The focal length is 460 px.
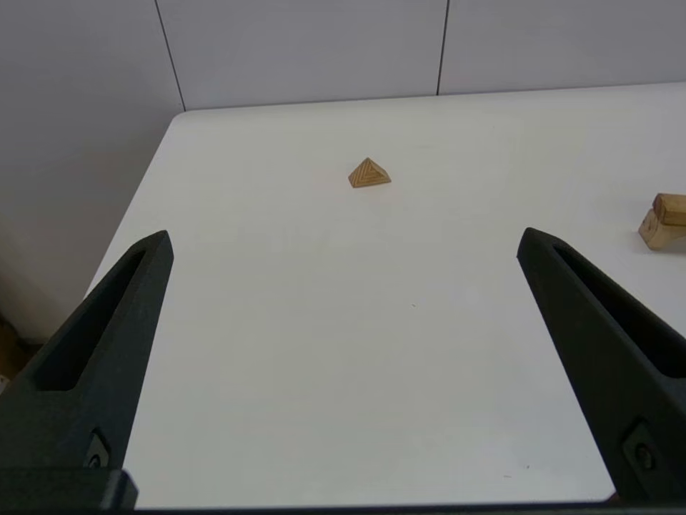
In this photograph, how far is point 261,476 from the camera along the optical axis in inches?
12.14

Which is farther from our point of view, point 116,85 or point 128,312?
point 116,85

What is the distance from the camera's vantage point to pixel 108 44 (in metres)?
0.655

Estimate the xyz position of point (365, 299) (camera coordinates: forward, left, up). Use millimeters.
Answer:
(424, -20, -38)

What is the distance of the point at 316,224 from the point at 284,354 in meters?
0.172

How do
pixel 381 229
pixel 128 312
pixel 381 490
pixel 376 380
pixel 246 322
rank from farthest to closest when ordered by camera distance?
pixel 381 229 > pixel 246 322 > pixel 376 380 > pixel 381 490 > pixel 128 312

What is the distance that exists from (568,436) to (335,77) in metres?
0.577

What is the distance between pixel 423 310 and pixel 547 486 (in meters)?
0.163

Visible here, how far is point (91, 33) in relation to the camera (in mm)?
643

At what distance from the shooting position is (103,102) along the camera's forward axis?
0.715 meters

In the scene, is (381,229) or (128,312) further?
(381,229)

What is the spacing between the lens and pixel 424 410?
34.2 cm

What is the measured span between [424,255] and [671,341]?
1.245ft

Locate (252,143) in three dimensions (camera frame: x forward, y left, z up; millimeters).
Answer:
(641, 127, 159)

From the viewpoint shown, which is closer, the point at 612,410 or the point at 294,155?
the point at 612,410

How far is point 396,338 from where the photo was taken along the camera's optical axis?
1.285 ft

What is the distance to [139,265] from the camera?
104 millimetres

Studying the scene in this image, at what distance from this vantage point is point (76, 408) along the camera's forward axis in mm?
68

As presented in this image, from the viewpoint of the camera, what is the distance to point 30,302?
107.8 cm

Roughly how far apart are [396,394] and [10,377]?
124.1cm

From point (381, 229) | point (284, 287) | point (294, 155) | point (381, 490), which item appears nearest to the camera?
point (381, 490)

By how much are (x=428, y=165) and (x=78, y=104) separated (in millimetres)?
561

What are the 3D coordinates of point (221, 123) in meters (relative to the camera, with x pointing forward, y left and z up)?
(0.688, 0.185, 0.202)
